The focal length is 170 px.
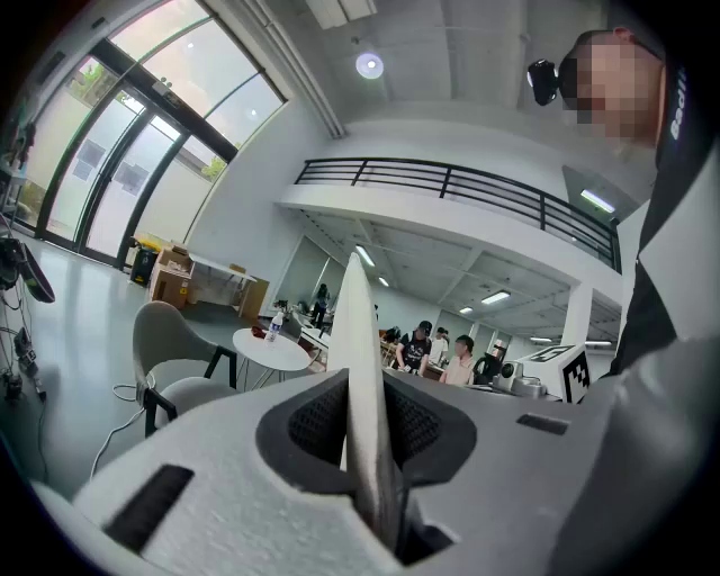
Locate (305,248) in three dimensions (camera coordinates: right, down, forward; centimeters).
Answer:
(-150.7, -108.7, 440.6)

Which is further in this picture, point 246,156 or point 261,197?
point 261,197

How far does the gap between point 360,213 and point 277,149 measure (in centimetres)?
234.7

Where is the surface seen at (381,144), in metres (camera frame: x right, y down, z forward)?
(0.410, -2.852, 2.767)

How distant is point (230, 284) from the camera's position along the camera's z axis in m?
2.671

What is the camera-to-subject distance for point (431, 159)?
2.309m

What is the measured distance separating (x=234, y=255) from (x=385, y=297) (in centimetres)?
480.8

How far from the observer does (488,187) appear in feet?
6.230

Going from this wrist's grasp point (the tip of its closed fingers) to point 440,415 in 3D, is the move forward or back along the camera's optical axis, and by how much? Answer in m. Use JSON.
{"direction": "back", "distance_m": 0.054}

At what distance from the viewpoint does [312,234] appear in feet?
14.517

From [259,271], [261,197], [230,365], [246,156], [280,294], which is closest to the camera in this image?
[230,365]

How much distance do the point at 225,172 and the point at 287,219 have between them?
165.6cm

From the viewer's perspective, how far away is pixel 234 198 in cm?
235.4

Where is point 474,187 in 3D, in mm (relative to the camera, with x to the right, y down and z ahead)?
(1630, -1460, 1978)

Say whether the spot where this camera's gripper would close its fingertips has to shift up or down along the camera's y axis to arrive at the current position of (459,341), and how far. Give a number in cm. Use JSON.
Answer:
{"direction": "down", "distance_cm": 56.4}

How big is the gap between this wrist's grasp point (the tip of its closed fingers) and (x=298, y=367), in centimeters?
87.8

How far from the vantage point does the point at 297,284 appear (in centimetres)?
461.9

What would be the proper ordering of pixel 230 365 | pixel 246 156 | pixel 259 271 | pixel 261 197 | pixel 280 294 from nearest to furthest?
pixel 230 365 → pixel 246 156 → pixel 261 197 → pixel 259 271 → pixel 280 294

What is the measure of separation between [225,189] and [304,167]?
189.5 cm

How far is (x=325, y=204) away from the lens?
101.59 inches

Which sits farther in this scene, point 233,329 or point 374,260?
point 374,260

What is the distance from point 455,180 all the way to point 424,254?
1.572m

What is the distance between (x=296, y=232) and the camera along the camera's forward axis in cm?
392.4

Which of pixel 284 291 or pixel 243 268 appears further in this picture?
pixel 284 291

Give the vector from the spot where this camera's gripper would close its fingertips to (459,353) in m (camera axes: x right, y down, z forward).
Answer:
(1.129, 0.708, 1.628)

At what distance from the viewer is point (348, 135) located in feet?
10.598

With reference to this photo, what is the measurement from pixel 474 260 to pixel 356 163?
106.86 inches
